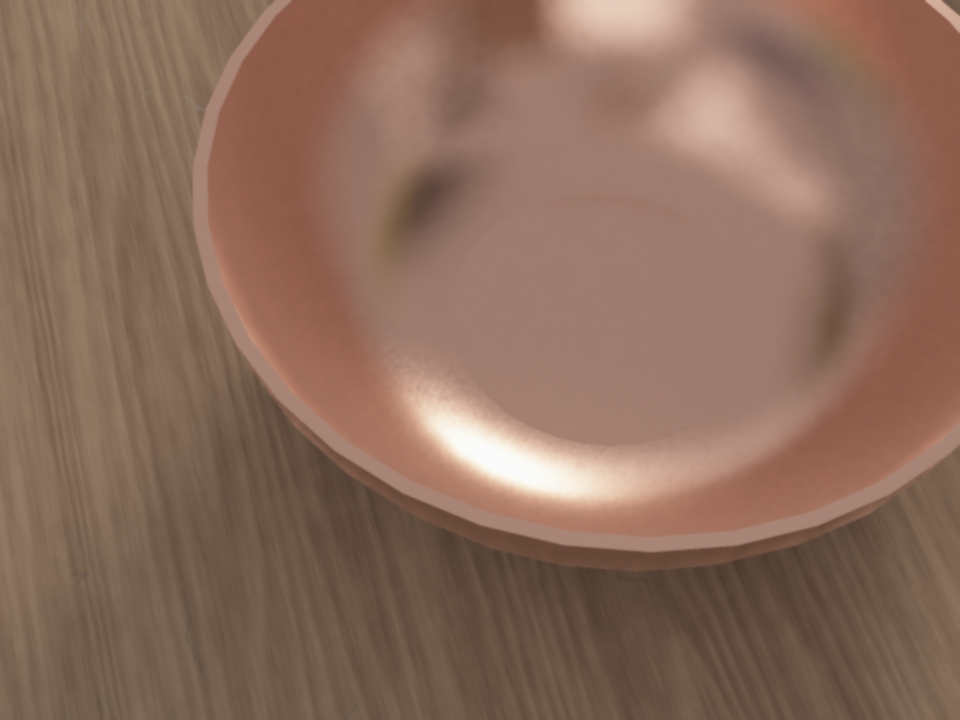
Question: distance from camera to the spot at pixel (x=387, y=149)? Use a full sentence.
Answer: The spot at pixel (x=387, y=149) has a depth from the camera of 415 mm.

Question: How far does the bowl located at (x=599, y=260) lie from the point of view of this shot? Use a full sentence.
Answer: As far as I can tell, the bowl located at (x=599, y=260) is 413 mm from the camera.

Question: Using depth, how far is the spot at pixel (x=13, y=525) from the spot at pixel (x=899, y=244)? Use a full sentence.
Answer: The real-world distance between the spot at pixel (x=13, y=525) and the spot at pixel (x=899, y=244) is approximately 209 mm.

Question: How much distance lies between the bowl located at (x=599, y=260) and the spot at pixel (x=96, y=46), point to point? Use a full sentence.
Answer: Measured in 3D, the distance from the bowl located at (x=599, y=260) to the spot at pixel (x=96, y=46) is 149 mm.

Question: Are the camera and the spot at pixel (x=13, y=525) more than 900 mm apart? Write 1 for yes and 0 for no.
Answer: 0

